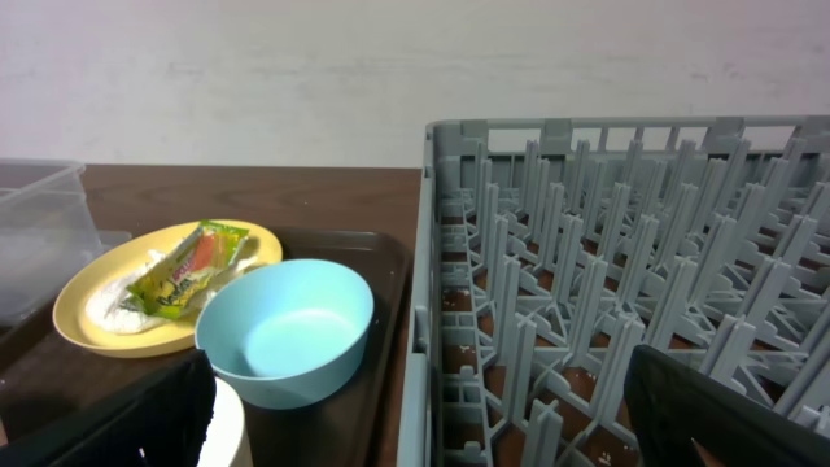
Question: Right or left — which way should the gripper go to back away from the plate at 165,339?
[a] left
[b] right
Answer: b

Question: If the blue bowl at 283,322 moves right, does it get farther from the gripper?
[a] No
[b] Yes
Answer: a

